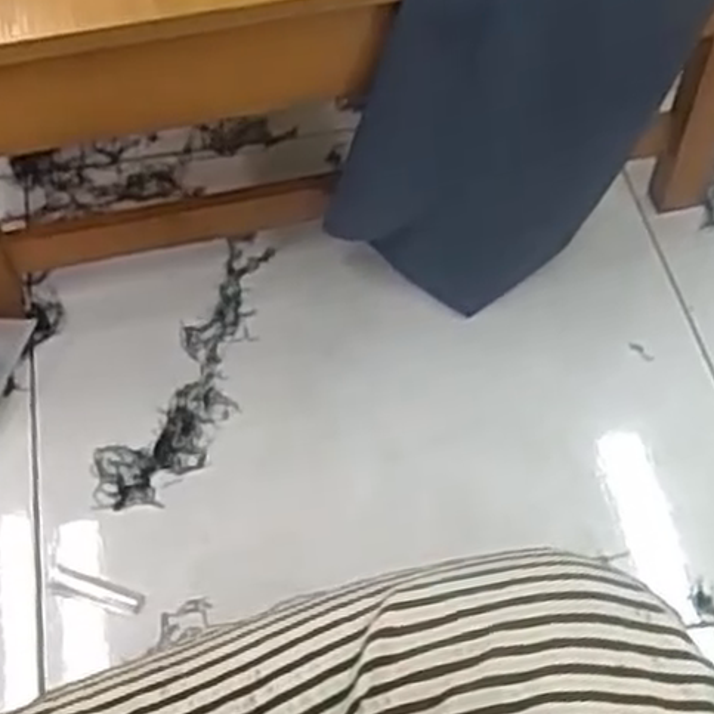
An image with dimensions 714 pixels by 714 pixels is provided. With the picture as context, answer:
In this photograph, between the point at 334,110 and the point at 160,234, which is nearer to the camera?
the point at 160,234

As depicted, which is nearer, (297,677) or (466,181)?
(297,677)

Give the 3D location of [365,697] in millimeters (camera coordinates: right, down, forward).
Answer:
(3, 121, 388)

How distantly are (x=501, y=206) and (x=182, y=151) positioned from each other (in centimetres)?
25.2

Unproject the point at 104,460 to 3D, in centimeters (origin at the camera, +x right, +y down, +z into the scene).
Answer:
(-14.4, 5.9, 62.3)

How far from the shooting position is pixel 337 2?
54.3 centimetres

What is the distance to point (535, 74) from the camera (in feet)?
1.93

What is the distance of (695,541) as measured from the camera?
594 millimetres

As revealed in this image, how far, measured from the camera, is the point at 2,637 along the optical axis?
561mm

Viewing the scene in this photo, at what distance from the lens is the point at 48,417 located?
2.109ft

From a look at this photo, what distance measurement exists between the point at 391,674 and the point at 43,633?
0.806 feet

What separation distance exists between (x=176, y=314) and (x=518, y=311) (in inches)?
8.27

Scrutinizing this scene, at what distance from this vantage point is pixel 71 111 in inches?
21.70

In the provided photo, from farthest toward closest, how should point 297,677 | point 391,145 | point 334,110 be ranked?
point 334,110 > point 391,145 > point 297,677

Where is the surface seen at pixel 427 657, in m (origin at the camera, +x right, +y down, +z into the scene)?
(0.026, 0.110, 0.399)

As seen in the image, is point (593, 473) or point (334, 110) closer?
point (593, 473)

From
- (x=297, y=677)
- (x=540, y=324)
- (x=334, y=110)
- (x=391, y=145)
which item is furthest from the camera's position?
(x=334, y=110)

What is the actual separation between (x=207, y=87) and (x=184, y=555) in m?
0.24

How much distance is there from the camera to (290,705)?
38.8 cm

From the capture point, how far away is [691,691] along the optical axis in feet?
1.36

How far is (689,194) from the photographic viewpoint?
0.74 m

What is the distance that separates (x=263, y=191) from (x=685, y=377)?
26.8 centimetres

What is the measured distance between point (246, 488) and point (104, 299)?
6.58 inches
